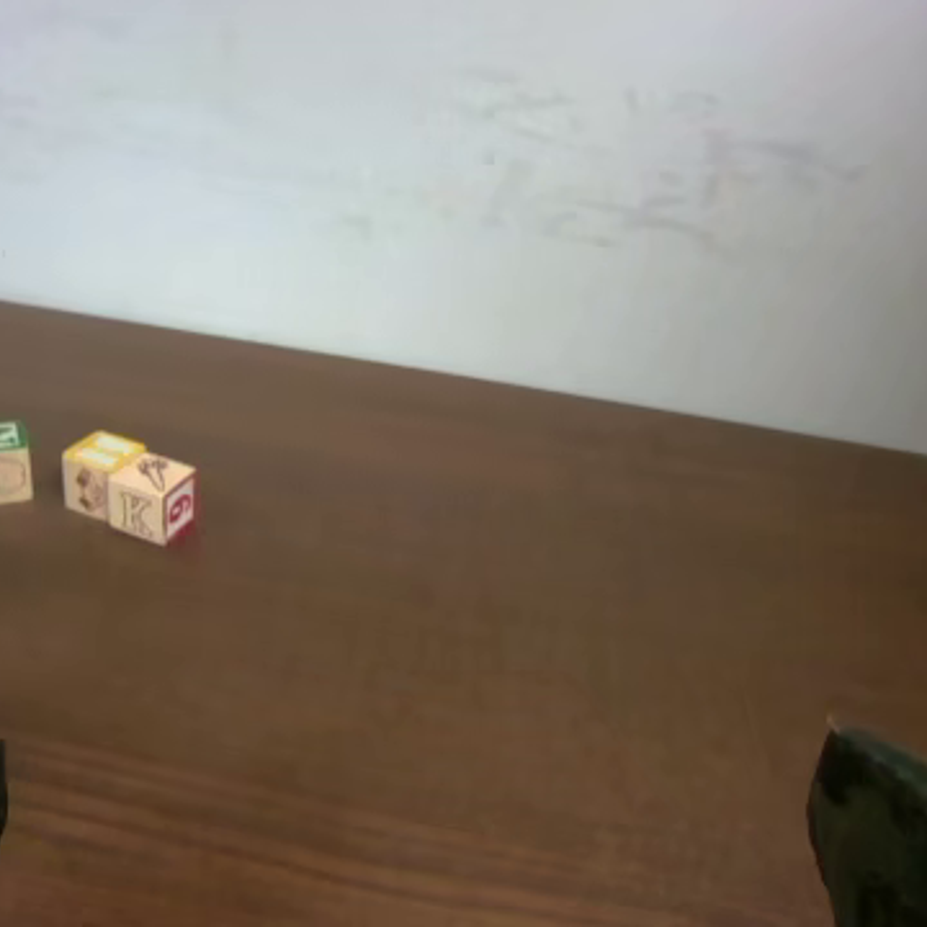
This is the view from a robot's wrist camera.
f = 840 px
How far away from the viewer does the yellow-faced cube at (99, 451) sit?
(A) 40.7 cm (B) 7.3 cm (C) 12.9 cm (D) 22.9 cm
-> A
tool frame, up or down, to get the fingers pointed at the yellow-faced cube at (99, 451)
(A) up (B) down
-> B
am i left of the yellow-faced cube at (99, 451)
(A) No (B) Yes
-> A
